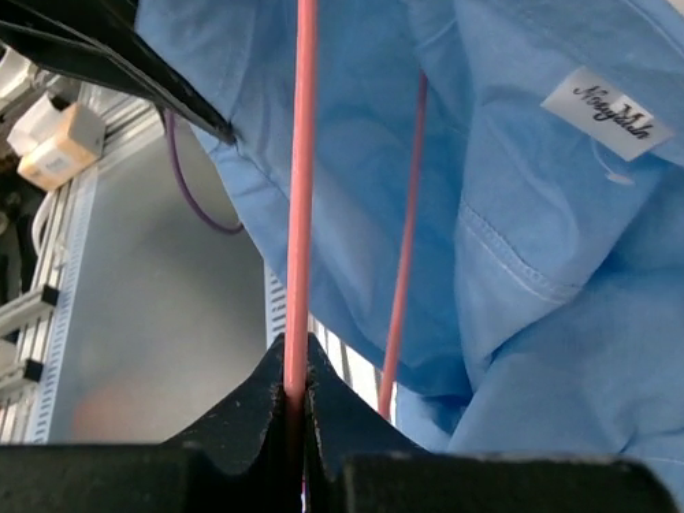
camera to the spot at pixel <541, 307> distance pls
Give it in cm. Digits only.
19.5
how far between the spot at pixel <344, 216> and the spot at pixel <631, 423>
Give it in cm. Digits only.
14.8
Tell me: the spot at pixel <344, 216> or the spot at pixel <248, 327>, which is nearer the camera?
spot at pixel <344, 216>
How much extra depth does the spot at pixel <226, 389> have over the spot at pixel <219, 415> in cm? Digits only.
43.9
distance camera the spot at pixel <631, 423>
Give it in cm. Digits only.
22.4
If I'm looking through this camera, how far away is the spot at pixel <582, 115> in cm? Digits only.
16.1
